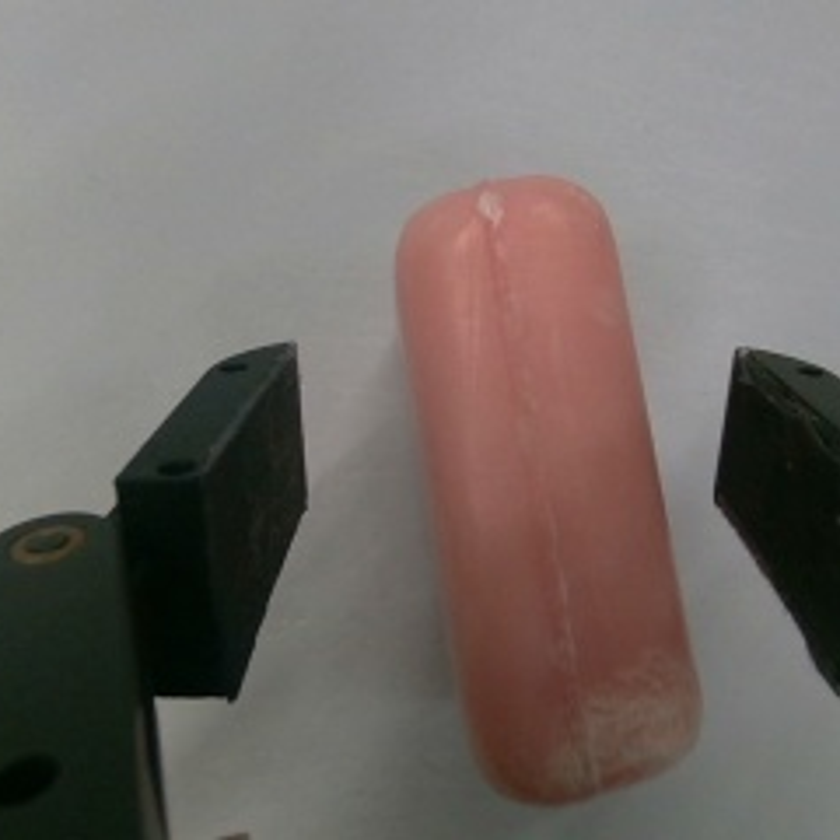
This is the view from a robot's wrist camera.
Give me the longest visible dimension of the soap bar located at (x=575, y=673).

7.6 centimetres

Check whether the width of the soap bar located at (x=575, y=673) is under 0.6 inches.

Nope

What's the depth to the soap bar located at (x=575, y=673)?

8.9 centimetres

